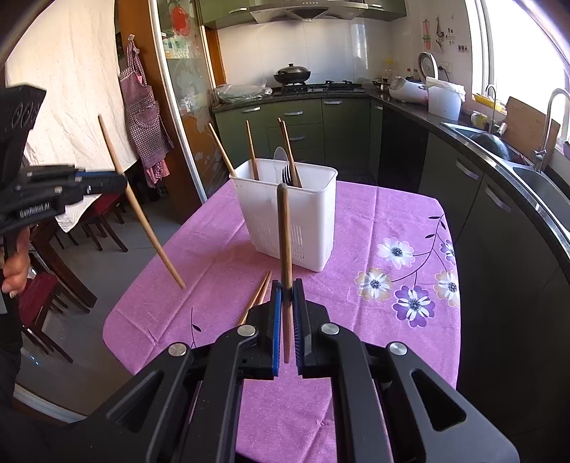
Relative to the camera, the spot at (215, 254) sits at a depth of 41.0 cm.
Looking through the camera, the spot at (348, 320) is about 28.1 cm away.
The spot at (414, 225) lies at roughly 39.7 cm from the camera.
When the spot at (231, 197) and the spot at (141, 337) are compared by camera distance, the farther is the spot at (231, 197).
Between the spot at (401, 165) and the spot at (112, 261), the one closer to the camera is the spot at (401, 165).
